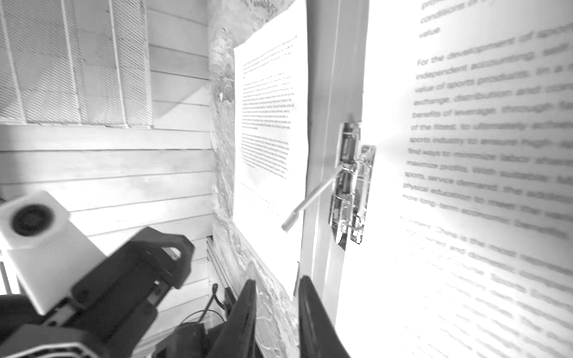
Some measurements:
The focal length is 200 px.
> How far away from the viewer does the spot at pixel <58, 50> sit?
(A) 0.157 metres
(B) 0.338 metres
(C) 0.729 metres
(B) 0.338 metres
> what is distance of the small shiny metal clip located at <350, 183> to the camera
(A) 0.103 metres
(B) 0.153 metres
(B) 0.153 metres
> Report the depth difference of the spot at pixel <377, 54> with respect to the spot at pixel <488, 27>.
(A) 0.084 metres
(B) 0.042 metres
(B) 0.042 metres
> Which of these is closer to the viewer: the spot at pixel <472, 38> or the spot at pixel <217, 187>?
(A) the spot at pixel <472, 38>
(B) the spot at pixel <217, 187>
(A) the spot at pixel <472, 38>
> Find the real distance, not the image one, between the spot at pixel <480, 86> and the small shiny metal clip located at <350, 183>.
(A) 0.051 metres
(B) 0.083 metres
(B) 0.083 metres
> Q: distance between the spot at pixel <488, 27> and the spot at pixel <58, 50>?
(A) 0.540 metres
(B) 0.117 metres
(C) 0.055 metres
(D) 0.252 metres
(A) 0.540 metres
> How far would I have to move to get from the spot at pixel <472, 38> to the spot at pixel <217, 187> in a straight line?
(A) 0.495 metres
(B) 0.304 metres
(A) 0.495 metres
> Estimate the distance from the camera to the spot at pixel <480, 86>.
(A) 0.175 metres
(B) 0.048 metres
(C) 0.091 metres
(C) 0.091 metres
